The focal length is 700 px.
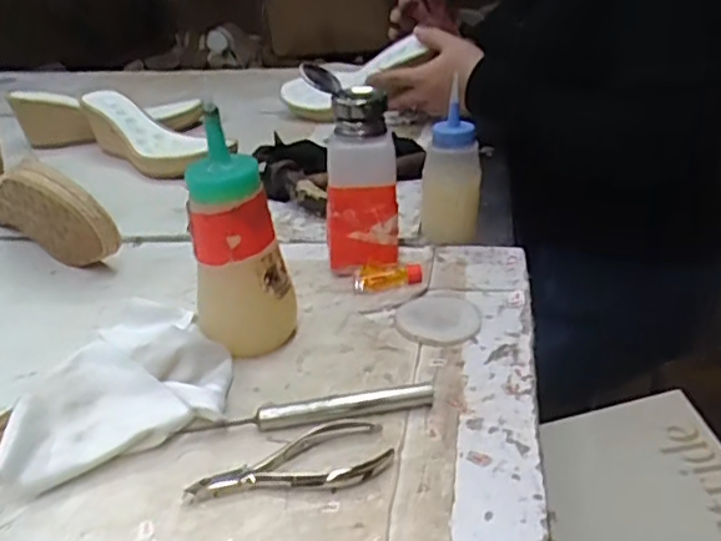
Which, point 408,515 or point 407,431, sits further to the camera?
point 407,431

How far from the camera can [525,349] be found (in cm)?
45.2

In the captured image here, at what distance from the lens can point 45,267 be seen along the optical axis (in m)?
0.601

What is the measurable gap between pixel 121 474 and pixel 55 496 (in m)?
0.033

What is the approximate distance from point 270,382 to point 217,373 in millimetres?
33

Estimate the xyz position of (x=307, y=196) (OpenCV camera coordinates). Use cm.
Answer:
(-4.9, -6.9, 65.1)

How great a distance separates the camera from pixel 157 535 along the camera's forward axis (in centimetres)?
33.5

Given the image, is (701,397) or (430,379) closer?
(430,379)

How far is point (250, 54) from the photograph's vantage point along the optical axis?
238.4 centimetres

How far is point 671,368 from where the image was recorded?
3.319 feet

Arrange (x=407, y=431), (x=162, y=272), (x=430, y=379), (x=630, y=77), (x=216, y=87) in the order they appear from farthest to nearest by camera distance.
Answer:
(x=216, y=87) > (x=630, y=77) > (x=162, y=272) > (x=430, y=379) > (x=407, y=431)

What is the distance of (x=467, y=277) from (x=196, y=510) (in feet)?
0.912

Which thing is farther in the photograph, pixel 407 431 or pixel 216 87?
pixel 216 87

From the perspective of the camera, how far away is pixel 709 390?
1048 mm

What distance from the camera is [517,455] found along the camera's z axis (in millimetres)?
369

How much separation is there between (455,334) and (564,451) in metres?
0.262

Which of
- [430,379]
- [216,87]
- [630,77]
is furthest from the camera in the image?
[216,87]

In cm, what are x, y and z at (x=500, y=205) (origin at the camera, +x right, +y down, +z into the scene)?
(14.4, -6.7, 71.7)

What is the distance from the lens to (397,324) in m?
0.483

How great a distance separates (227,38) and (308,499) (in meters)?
2.215

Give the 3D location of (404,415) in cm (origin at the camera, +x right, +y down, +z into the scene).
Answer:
(2.5, 8.2, 39.7)

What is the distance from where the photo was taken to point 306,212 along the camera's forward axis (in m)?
0.657

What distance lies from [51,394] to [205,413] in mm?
84
